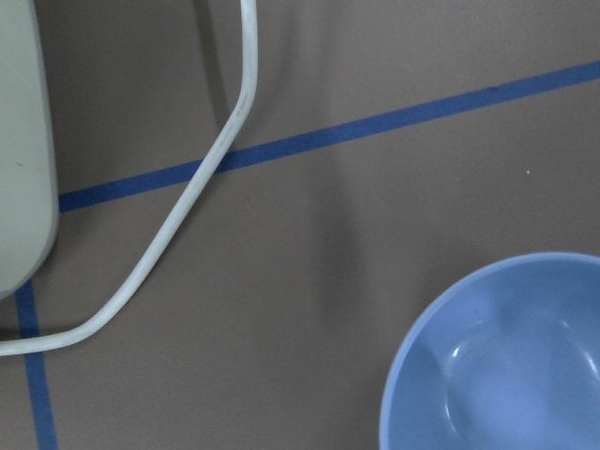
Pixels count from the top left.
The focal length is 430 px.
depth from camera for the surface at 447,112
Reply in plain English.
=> The depth of the surface at 447,112 is 8.7 inches.
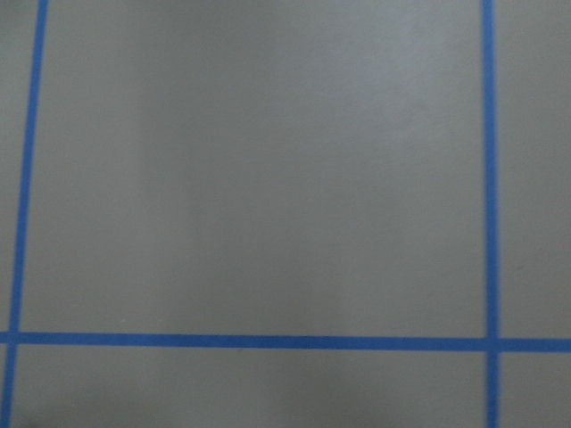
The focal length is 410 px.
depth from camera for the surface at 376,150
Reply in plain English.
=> The depth of the surface at 376,150 is 13.3 inches.
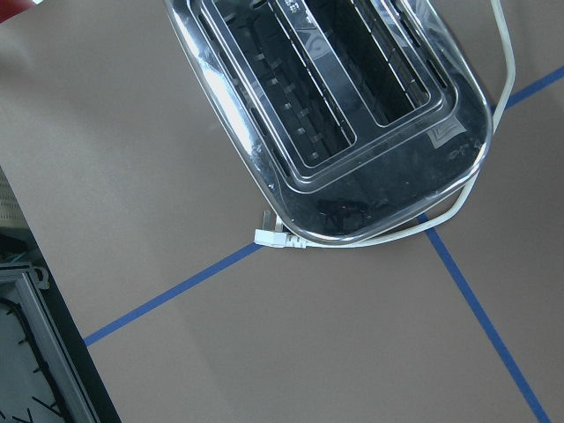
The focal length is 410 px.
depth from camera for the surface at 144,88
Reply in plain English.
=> The depth of the surface at 144,88 is 18.8 inches.
